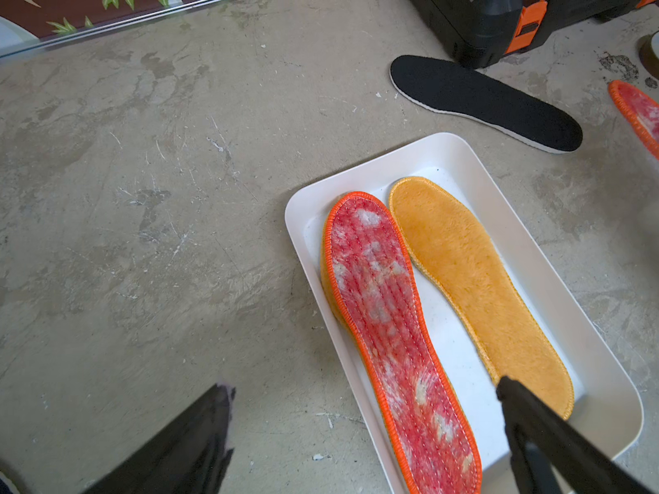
Query: When adding a border on one side to centre the orange-yellow insole seen at x=470, y=278, which side gets the border, left or right?
Result: right
Query: If x were measured leftward from the right edge, which of the storage box seen at x=449, y=147 and the image centre would have the higher x, the centre or the object?
Result: the centre
